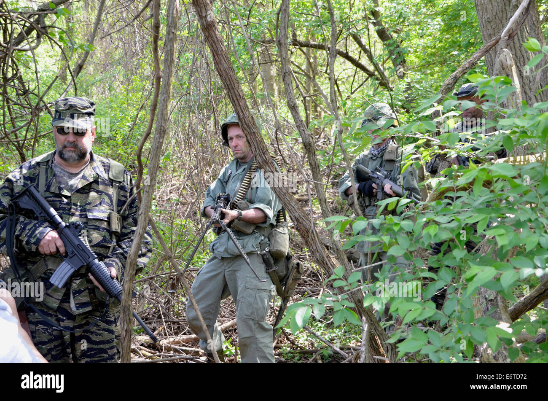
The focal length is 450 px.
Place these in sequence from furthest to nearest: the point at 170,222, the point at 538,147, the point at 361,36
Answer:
the point at 361,36, the point at 170,222, the point at 538,147

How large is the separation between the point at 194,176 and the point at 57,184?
2631 mm

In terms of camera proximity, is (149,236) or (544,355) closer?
(544,355)

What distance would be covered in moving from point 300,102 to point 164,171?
6.22m

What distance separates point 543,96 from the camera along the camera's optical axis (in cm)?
313

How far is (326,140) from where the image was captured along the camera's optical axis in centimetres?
780

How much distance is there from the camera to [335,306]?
5.17ft

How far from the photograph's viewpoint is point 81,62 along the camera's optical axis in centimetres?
338

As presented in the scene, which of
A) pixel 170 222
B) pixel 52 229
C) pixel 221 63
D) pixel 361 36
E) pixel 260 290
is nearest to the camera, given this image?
pixel 221 63

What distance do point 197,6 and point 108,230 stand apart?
1623mm

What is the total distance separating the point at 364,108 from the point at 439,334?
535 centimetres

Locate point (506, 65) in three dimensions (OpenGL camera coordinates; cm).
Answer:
(120, 70, -234)

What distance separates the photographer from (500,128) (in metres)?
1.74

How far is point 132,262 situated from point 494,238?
155 cm

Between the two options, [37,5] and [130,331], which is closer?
[130,331]

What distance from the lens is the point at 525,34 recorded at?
133 inches

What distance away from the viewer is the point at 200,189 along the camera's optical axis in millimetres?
5027

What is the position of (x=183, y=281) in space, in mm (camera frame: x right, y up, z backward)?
(-420, -376, -2096)

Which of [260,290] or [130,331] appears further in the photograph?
[260,290]

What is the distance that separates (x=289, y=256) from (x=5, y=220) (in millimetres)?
2128

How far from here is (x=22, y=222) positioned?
9.52 feet

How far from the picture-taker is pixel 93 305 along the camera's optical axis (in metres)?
2.99

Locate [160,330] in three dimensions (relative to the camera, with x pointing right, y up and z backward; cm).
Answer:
(-116, -132, -459)
